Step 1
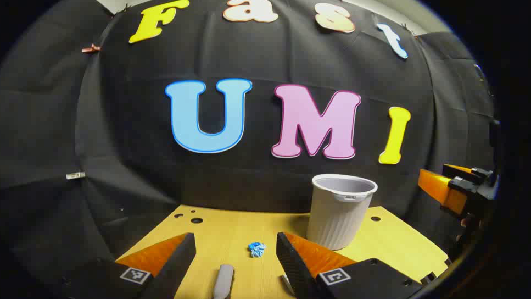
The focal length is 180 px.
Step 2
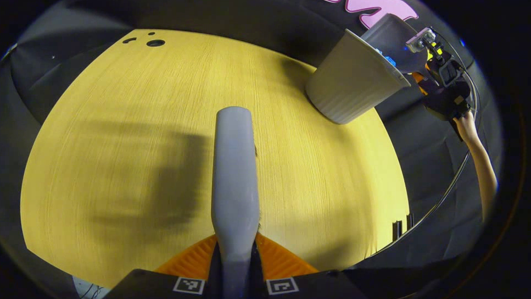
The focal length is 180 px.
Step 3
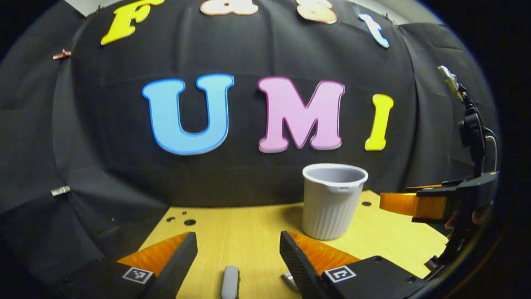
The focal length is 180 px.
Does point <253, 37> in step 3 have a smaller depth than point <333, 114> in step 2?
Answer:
No
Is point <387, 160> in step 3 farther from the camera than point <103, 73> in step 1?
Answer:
Yes
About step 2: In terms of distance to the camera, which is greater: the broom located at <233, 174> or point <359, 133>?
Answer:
point <359, 133>
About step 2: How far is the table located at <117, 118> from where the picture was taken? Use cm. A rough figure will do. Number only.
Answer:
21
